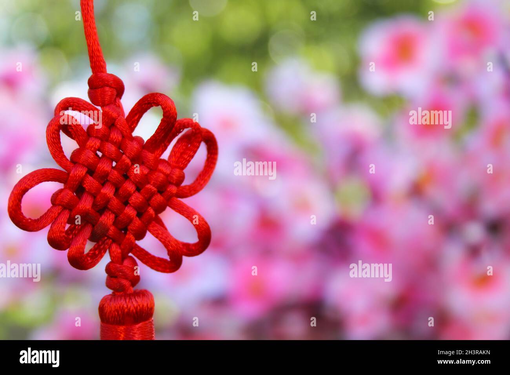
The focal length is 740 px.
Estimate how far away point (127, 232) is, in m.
0.169
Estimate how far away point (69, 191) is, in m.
0.165
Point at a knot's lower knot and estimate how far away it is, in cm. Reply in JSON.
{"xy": [122, 275], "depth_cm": 16.9}
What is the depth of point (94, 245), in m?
0.169
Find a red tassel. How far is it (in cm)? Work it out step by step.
Pixel: (127, 315)
Edges: (101, 321), (153, 311)
Size in pixels = sqrt((153 - 101)^2 + (321 - 311)^2) = 53 px
True size ≈ 1.2 cm
Distance = focal length * true size / size in pixels = 740 * 1.2 / 53 = 16.8 cm
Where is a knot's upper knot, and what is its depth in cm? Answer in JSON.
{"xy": [104, 88], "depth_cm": 16.9}
